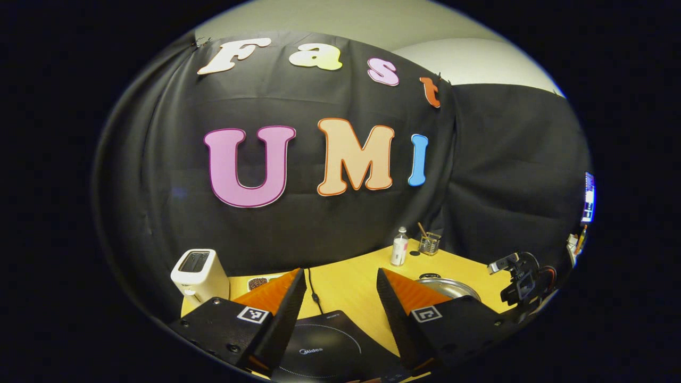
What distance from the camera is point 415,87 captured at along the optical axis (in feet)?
2.19

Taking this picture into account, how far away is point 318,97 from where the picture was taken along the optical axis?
0.49 m

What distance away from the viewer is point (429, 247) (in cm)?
66.4

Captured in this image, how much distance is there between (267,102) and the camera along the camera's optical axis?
434 mm

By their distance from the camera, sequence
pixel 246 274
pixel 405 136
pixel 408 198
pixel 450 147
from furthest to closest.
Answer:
pixel 450 147 > pixel 408 198 > pixel 405 136 > pixel 246 274

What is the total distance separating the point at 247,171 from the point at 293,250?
35.9 centimetres

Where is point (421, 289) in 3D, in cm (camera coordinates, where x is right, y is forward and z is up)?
(5.7, 9.3, -7.6)

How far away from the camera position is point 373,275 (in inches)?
22.13

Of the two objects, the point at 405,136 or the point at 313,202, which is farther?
the point at 405,136

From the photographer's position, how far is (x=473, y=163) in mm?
785

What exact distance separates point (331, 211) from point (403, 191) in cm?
35.5

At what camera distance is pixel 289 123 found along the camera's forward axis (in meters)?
0.48

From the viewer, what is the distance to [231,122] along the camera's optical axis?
1.328 feet

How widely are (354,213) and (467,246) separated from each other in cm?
82.6

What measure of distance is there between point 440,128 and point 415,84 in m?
0.33

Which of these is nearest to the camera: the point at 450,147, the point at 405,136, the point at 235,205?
the point at 235,205

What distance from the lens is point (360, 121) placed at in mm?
575

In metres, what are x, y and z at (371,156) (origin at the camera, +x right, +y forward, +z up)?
(0.116, 0.614, 0.165)

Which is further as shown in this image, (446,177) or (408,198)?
(446,177)

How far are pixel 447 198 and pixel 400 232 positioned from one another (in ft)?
1.96

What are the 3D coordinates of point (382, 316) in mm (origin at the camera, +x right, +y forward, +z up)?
(115, 343, -379)

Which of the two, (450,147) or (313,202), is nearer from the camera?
(313,202)

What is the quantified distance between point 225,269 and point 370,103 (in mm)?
935
